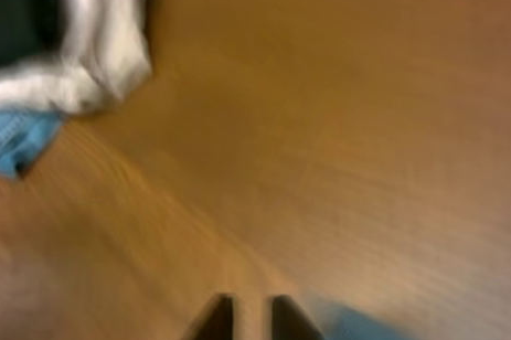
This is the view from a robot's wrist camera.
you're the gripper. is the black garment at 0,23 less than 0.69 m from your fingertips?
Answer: Yes
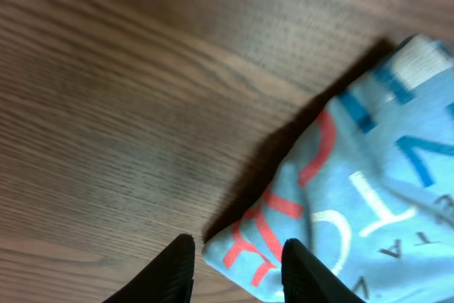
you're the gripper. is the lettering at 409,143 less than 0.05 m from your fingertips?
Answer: No
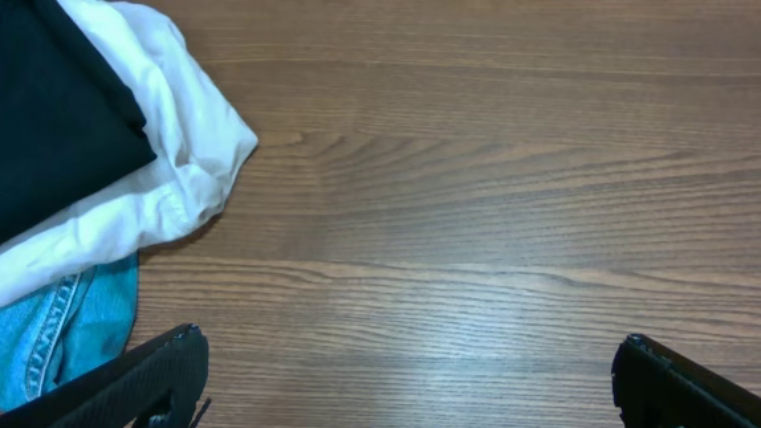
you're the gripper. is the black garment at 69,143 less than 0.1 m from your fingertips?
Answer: No
